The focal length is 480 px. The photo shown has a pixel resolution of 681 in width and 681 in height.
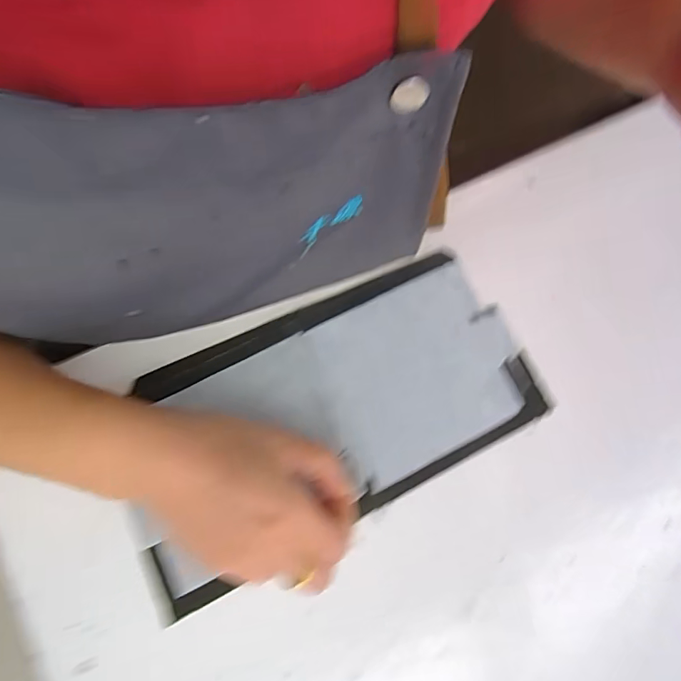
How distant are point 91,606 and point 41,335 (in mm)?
155

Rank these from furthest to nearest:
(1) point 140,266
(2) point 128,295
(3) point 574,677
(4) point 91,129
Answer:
(3) point 574,677 > (2) point 128,295 > (1) point 140,266 > (4) point 91,129

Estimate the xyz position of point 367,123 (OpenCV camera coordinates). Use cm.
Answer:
(1.1, -8.7, 19.1)

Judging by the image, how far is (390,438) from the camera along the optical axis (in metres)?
0.29

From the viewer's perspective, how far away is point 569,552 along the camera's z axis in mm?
290

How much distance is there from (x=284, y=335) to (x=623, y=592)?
254 millimetres

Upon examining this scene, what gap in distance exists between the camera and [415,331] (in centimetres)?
31.4

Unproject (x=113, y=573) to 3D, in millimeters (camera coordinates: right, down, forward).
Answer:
(-132, 136, 280)

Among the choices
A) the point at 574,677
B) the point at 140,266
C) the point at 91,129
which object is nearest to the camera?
the point at 91,129

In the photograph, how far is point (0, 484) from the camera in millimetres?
275

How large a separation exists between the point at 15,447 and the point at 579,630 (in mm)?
312

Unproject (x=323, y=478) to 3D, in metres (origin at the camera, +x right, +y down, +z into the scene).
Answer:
(-0.009, 0.072, 0.251)

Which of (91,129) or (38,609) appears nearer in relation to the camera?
(91,129)

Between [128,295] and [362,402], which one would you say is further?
[362,402]

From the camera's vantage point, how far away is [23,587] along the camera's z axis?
0.26 metres

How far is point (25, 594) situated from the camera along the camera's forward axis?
26.2cm

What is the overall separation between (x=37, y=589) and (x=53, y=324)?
0.15 m

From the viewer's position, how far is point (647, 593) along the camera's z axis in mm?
282

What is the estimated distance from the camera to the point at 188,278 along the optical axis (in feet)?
0.70

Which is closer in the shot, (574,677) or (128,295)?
(128,295)

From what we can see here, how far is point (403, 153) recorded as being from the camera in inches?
8.47

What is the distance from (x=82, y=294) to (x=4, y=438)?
0.08 meters

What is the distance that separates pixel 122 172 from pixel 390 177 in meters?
0.12
